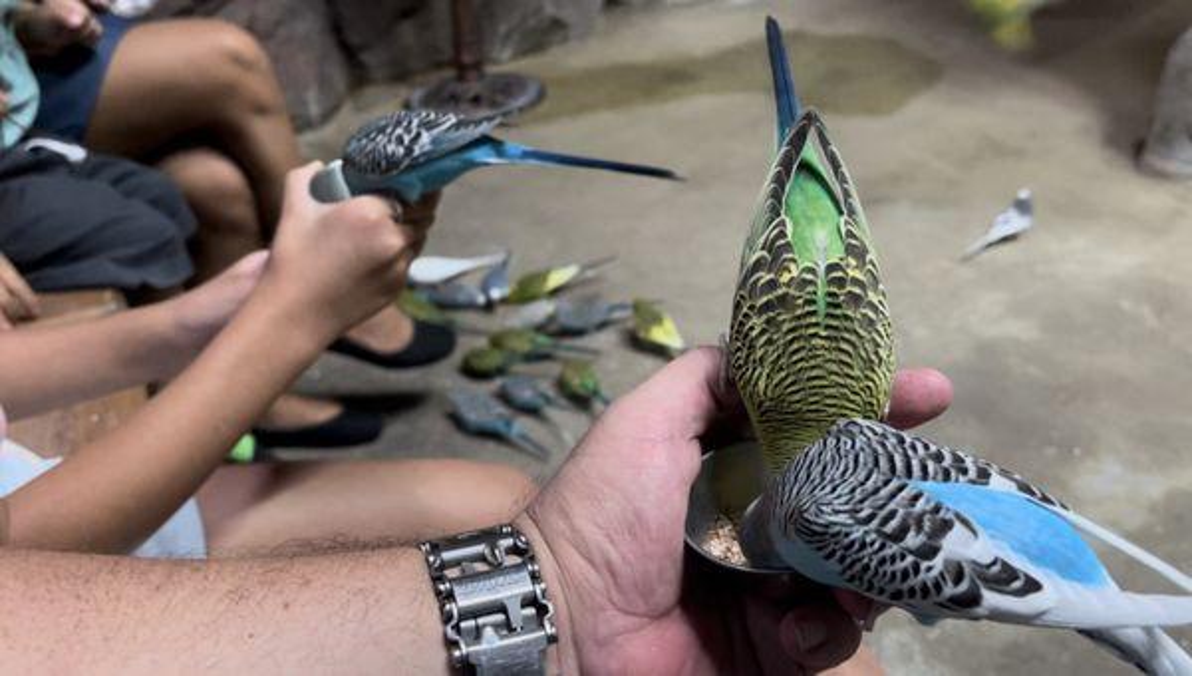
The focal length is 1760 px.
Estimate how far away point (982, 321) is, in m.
2.070
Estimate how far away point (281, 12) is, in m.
2.820
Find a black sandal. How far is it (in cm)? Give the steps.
Pixel: (410, 354)
Edges: (328, 348), (453, 342)
Size in the image = sqrt((453 - 328)^2 + (348 - 342)^2) = 125 px
Physical size ≈ 15.0 cm
Distance from the camera = focal length * physical size / size in the image = 1760 * 15.0 / 125 = 211.2 cm
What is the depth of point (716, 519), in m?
1.195
